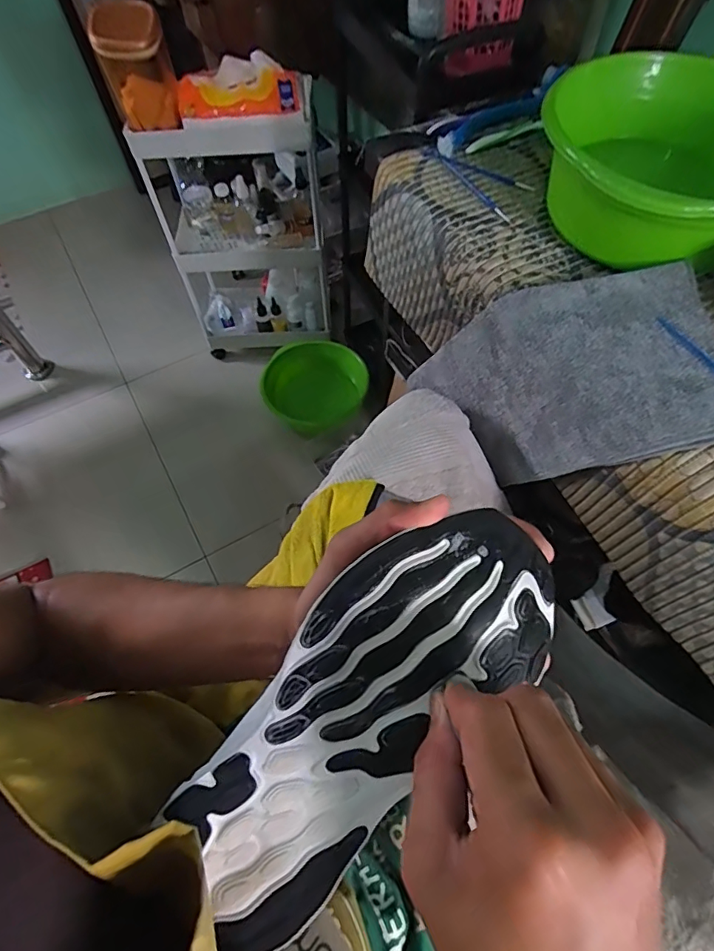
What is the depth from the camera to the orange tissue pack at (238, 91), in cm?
88.0
